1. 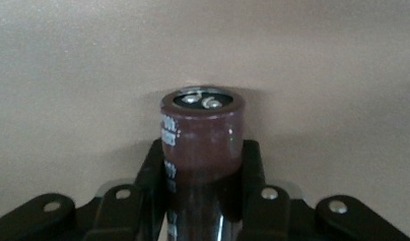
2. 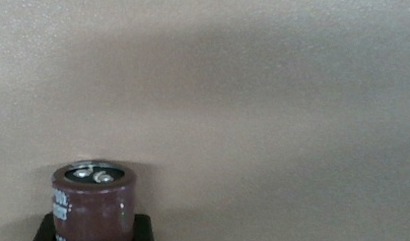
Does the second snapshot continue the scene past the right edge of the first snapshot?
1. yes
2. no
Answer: 1
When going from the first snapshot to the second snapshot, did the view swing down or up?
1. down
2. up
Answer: 2
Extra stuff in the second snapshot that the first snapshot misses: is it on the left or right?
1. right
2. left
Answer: 1
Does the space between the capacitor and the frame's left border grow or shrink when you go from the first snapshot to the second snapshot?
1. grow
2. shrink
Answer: 2
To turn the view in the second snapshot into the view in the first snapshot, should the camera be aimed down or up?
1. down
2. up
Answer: 1
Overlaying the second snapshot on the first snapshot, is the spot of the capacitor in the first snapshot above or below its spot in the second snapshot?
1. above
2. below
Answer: 1
